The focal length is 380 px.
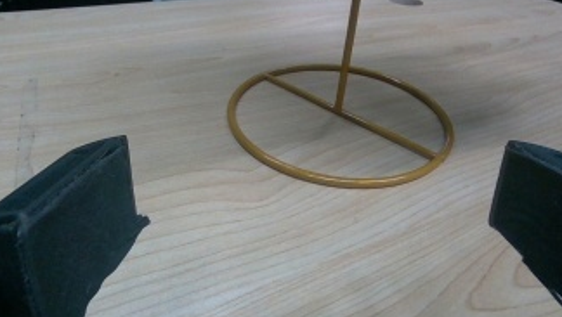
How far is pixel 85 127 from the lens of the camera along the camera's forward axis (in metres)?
0.249

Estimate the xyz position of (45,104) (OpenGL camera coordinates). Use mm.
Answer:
(-170, 39, -268)

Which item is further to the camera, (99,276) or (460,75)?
(460,75)

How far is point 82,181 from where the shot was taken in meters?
0.069

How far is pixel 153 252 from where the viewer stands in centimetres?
17.4

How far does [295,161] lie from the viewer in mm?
230

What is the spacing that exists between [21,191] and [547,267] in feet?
0.333

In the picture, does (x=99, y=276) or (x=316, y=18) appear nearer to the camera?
(x=99, y=276)

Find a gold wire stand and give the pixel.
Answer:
(342, 118)

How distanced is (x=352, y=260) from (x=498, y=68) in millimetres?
293

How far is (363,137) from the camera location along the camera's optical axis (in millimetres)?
255

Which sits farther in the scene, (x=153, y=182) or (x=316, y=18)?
(x=316, y=18)

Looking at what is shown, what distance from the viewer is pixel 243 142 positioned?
239 millimetres

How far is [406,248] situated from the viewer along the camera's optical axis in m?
0.183

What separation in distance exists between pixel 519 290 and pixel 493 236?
3.0 centimetres

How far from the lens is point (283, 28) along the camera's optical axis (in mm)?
421

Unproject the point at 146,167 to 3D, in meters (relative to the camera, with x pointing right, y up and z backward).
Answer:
(-0.079, -0.005, -0.220)

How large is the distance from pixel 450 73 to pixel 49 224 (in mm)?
358
